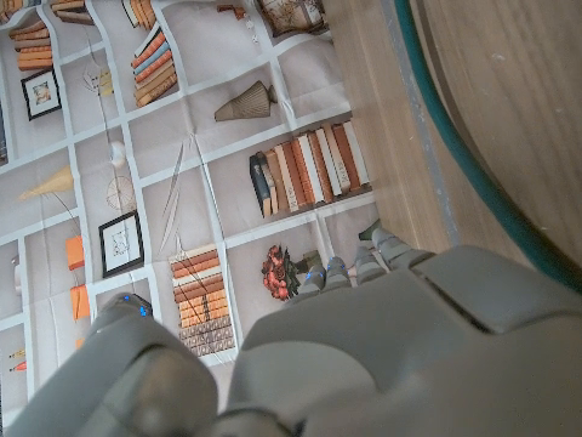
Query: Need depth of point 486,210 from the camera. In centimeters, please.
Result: 17.6 cm
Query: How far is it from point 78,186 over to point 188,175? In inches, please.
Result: 10.5 in
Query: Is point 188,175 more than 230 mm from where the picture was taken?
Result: Yes
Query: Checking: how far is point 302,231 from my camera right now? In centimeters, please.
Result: 50.9 cm
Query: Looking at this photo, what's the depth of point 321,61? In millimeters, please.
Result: 545 mm
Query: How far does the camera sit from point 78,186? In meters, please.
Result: 0.608 m
